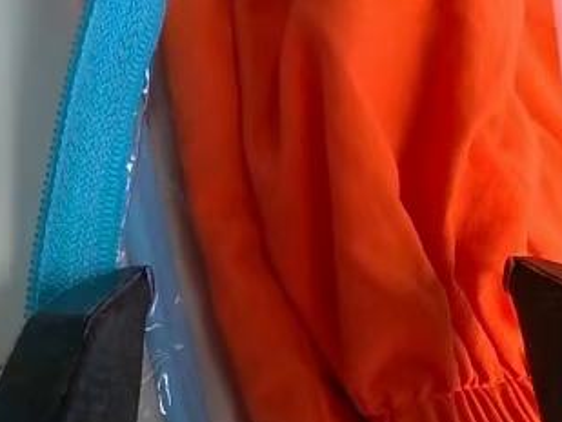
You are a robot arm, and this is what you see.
Can you tell how far the orange cloth located at (339, 157) is from the camera?
A) 0.106 m
B) 0.185 m
Answer: A
From the camera, how far is pixel (317, 382)?
A) 0.354 m
B) 0.195 m
C) 0.642 m
D) 0.108 m
Answer: D
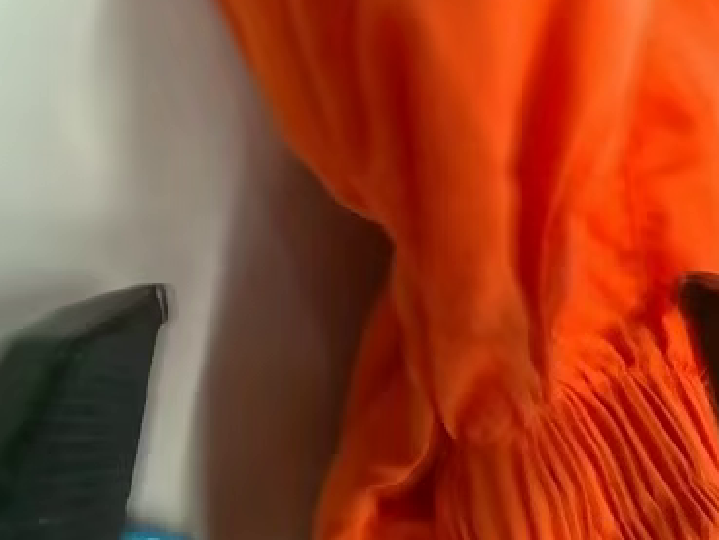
Can you tell how far pixel (61, 266) is from the camera?
A) 0.109 m
B) 0.070 m
Answer: A
From the camera, how far is pixel (115, 363)?
A) 0.162 m
B) 0.314 m
C) 0.084 m
D) 0.608 m
Answer: C
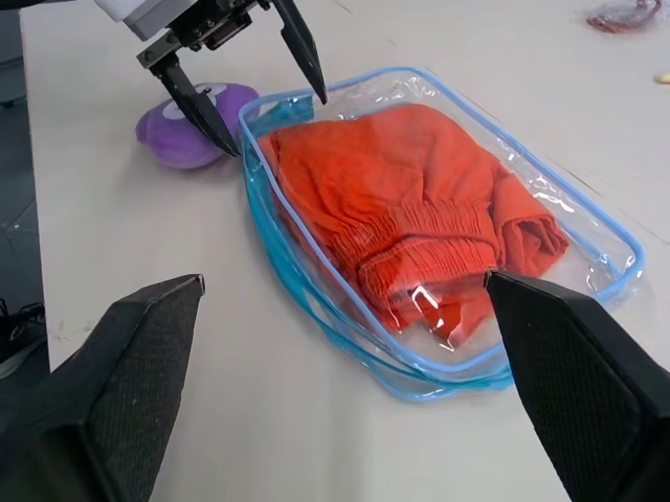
Can you tell how far the pouch located at (315, 315) is from the camera?
A) 0.230 m
B) 0.465 m
Answer: A
From the camera, how far is pixel (560, 440)?
A) 0.029 m
B) 0.071 m
C) 0.045 m
Answer: B
